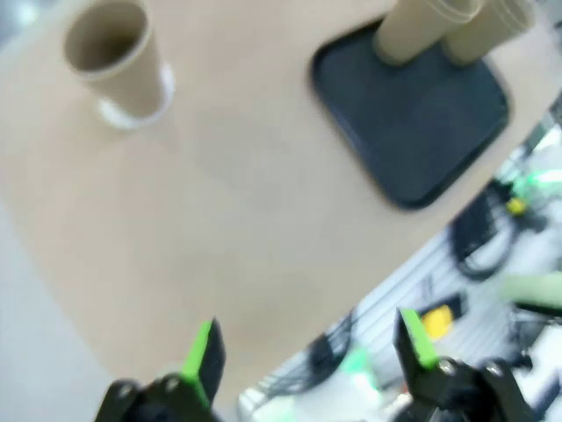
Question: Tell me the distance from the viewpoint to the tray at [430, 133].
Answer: Around 17 inches.

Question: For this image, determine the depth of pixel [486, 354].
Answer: Around 25 inches.

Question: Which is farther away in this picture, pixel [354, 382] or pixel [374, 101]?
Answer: Pixel [354, 382].

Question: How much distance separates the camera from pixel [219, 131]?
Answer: Around 15 inches.

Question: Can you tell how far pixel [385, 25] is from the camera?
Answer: Around 15 inches.

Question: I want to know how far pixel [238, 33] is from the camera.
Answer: Around 15 inches.

